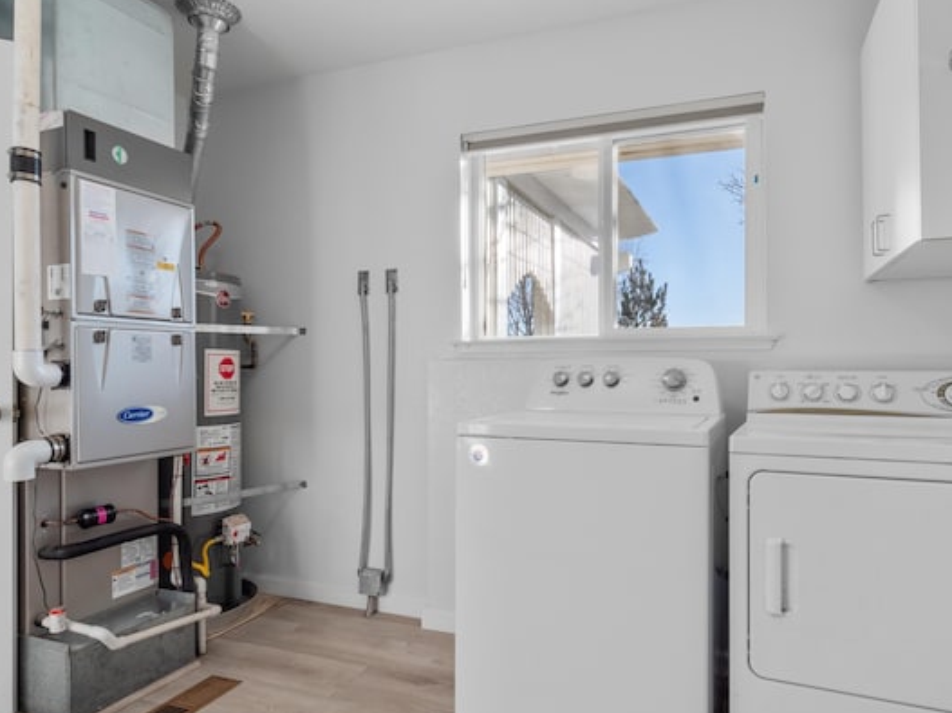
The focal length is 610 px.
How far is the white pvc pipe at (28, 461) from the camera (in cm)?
165.4
